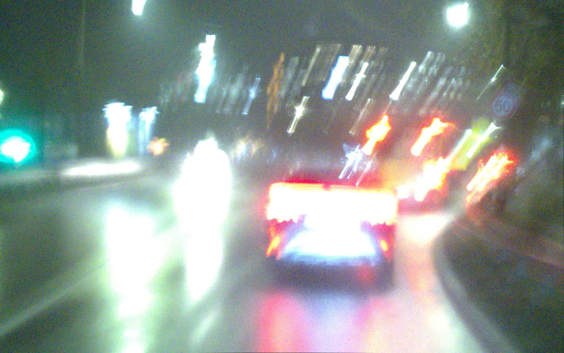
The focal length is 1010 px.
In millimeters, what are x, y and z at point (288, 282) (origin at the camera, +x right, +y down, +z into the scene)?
(104, 1348, 12497)

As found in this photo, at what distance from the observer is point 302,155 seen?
41.2 feet

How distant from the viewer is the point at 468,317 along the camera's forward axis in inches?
401

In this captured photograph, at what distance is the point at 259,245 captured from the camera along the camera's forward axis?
1254cm

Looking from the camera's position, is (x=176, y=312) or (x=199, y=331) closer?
(x=199, y=331)

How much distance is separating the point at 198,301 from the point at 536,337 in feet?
12.7

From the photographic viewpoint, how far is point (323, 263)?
1248cm

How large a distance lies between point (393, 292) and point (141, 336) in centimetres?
420

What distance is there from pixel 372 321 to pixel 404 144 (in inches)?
977

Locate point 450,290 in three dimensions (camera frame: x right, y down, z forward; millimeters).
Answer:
(2068, 1420, 12221)

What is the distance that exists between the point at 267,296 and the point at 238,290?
370 millimetres

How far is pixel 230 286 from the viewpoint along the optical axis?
1235 cm

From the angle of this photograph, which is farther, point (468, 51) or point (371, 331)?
point (468, 51)

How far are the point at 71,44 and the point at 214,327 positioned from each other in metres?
31.0

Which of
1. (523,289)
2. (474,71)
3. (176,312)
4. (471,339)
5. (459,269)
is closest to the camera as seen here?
(471,339)

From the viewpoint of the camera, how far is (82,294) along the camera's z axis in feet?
37.6

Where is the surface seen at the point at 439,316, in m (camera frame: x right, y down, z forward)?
(1.69, 1.51, 10.65)

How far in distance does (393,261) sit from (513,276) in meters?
1.69

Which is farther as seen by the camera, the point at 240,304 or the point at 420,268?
the point at 420,268

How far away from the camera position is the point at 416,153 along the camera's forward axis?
36583mm

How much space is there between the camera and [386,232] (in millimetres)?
12456

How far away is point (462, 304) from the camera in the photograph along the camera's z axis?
11.0m

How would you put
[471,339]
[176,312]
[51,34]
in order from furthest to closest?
1. [51,34]
2. [176,312]
3. [471,339]
